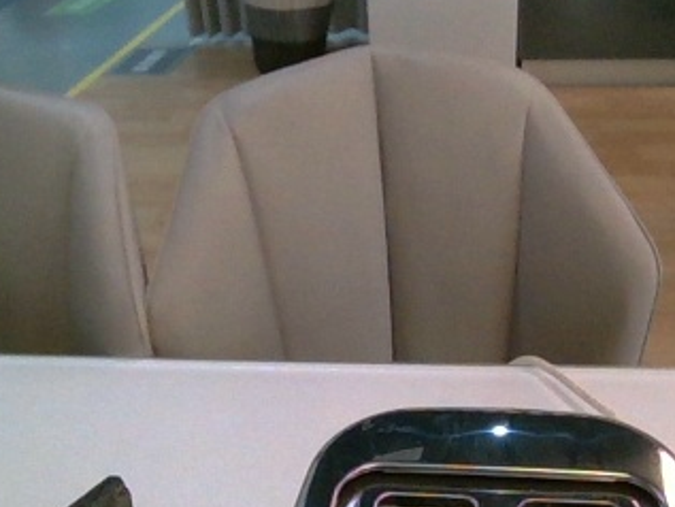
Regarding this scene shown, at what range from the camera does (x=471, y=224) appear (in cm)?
86.8

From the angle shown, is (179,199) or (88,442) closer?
(88,442)

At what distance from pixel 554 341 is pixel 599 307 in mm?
63

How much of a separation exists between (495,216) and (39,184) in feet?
1.463

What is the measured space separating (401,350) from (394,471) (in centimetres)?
60.9

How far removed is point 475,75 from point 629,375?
1.137 ft

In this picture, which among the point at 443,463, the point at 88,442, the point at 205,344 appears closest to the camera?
the point at 443,463

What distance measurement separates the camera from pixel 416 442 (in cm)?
32.5

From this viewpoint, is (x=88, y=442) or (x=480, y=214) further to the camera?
(x=480, y=214)

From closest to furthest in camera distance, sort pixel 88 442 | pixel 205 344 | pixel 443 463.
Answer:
pixel 443 463 → pixel 88 442 → pixel 205 344

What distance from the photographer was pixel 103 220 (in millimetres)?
804

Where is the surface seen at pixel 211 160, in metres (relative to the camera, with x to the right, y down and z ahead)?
(-0.118, -0.087, 0.832)

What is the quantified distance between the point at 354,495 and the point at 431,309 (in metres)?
0.599

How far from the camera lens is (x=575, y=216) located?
2.691ft

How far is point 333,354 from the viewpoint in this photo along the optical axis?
0.895 meters

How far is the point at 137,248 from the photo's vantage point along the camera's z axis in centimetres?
80.8

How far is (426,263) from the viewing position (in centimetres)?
88.7

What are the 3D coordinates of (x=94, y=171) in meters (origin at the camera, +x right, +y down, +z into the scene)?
(-0.224, -0.075, 0.818)

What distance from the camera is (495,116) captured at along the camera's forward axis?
84.8cm

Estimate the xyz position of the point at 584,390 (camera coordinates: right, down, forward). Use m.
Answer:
(0.197, 0.110, 0.658)

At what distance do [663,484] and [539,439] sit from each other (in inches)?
1.92

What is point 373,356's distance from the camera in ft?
2.985
